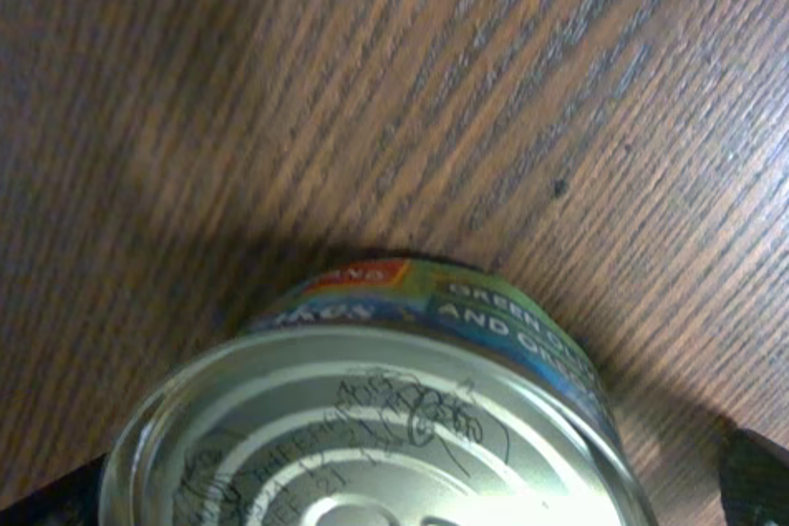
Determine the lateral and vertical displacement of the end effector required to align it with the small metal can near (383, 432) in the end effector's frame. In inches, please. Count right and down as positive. (-0.3, -1.0)
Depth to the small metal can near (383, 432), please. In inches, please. 2.6
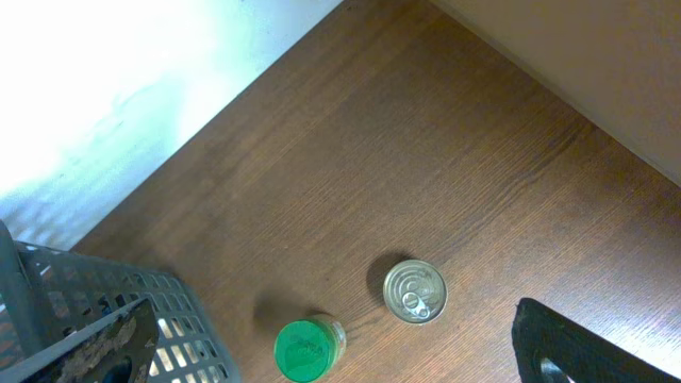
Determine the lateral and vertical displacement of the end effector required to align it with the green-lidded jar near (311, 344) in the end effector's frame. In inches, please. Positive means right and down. (-1.2, 9.5)
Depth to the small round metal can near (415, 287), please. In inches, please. 16.4
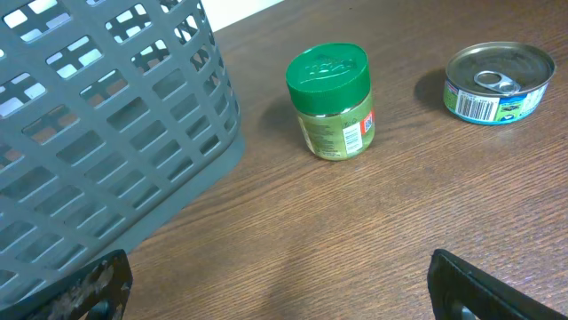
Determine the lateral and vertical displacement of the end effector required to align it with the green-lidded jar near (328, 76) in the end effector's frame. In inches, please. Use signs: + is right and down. (1.4, -1.4)
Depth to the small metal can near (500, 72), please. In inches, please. 9.5
